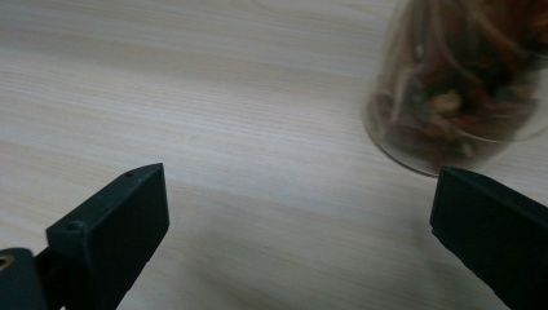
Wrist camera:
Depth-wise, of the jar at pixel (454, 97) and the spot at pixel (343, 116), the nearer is the jar at pixel (454, 97).
